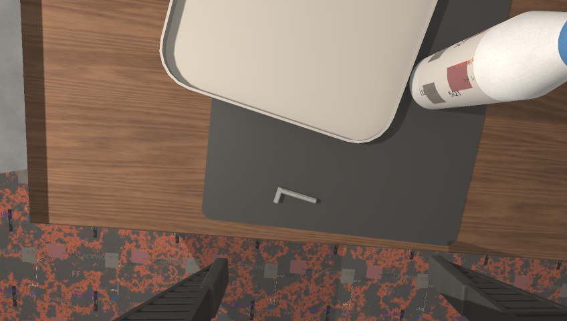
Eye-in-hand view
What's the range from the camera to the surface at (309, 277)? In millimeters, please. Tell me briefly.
Roughly 966mm.

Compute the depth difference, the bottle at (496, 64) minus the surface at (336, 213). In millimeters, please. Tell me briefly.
Estimated -109mm.

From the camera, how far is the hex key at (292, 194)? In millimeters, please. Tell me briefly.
249mm from the camera.

